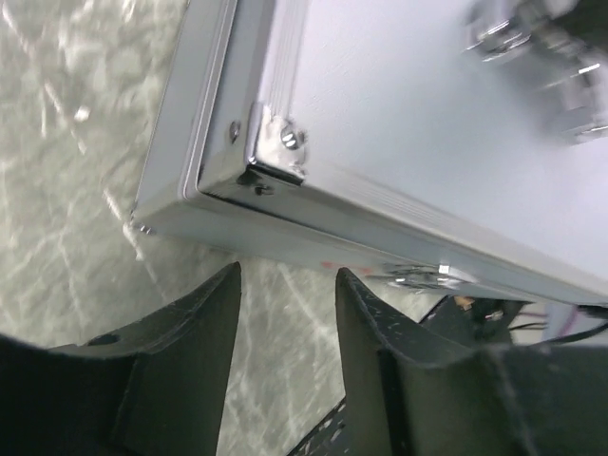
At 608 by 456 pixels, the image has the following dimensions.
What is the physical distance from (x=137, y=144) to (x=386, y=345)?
201 mm

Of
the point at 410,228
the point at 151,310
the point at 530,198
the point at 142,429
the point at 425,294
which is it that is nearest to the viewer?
the point at 142,429

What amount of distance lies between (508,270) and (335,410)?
186 mm

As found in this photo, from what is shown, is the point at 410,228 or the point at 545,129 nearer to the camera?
the point at 410,228

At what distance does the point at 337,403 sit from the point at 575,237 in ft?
0.654

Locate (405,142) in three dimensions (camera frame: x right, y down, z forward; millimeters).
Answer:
(31, -26, 112)

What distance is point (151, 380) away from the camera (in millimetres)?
64

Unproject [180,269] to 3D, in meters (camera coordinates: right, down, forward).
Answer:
(-0.075, 0.024, 0.228)

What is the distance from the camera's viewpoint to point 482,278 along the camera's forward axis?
0.619ft

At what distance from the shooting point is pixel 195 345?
0.090m

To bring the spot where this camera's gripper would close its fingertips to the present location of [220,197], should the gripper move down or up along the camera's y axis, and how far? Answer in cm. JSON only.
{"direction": "up", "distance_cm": 2.7}

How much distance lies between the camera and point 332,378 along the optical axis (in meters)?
0.285

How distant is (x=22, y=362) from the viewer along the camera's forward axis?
39 millimetres

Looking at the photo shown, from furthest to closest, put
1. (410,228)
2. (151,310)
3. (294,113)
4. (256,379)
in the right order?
(256,379)
(151,310)
(410,228)
(294,113)

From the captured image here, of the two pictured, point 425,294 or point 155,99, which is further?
point 425,294

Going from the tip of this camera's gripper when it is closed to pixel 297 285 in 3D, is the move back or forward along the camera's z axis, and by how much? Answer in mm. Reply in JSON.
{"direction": "forward", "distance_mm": 125}

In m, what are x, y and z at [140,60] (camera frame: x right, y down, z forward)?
(-0.099, -0.104, 0.225)

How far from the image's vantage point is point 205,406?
0.327ft

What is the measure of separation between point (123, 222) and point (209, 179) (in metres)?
0.139

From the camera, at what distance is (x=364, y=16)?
0.107m

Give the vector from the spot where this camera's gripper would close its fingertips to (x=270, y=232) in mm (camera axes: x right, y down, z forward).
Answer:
(-7, -17, 1)

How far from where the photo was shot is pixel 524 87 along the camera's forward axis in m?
0.157

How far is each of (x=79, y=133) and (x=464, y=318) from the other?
366 millimetres

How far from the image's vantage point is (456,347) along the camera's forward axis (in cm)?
7.4

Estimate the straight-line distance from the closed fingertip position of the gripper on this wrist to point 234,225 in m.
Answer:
0.029

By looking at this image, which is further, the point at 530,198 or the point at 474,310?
the point at 474,310

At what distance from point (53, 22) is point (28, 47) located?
0.068ft
